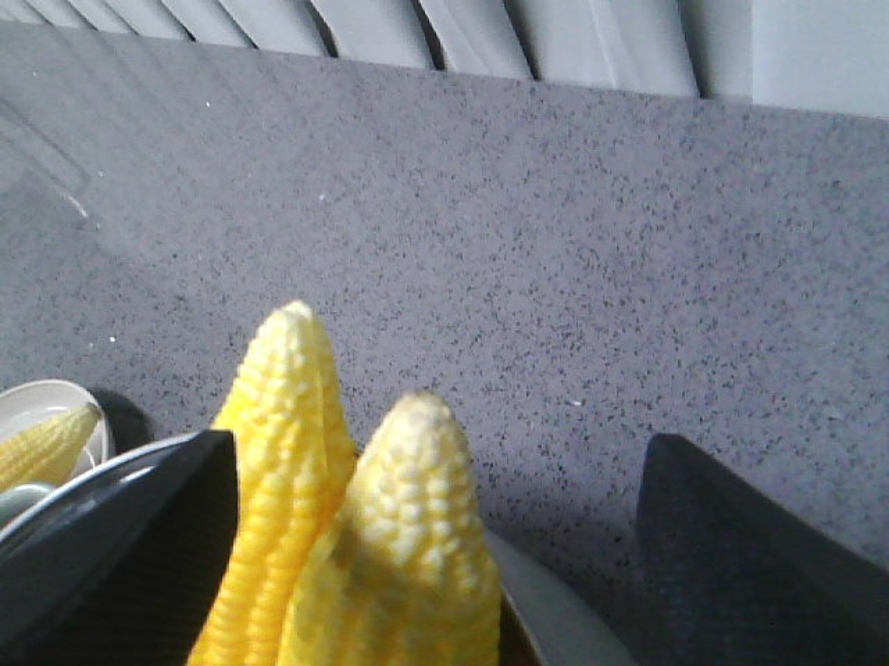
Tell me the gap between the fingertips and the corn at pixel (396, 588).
roughly 2.0 cm

